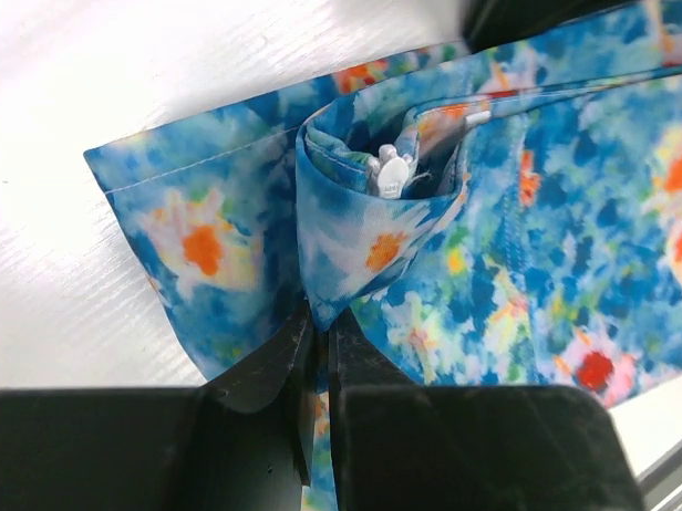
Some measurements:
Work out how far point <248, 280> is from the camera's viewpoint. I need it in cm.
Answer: That's 14.4 cm.
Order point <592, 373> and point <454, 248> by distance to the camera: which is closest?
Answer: Looks like point <454, 248>.
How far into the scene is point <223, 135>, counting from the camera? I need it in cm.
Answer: It's roughly 13.6 cm from the lens.
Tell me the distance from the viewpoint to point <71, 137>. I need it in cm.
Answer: 13.9 cm, roughly.
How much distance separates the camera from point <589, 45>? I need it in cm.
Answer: Point <589, 45> sits about 16.6 cm away.
